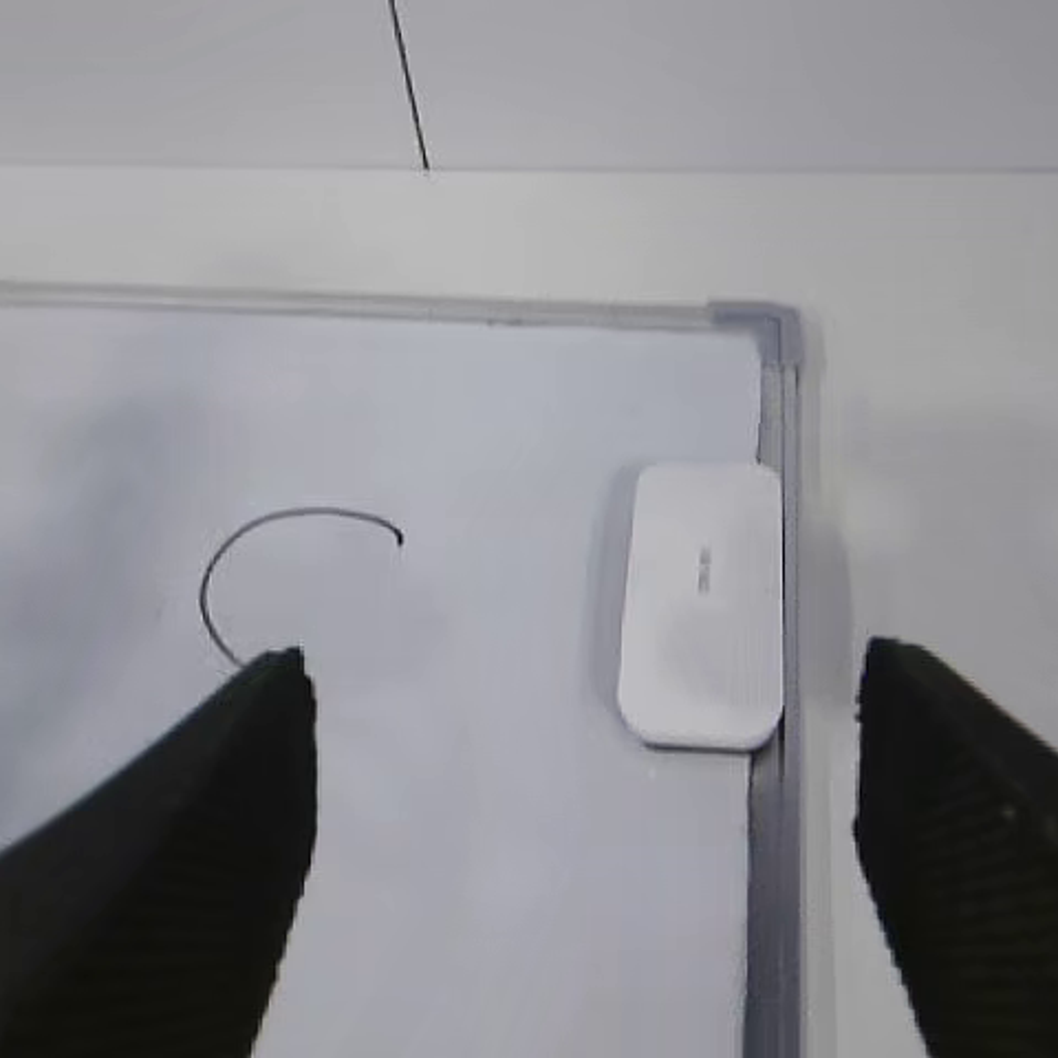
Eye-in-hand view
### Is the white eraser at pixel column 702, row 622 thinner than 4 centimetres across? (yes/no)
No

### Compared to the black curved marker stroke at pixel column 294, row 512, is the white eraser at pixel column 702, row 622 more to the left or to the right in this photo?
Right

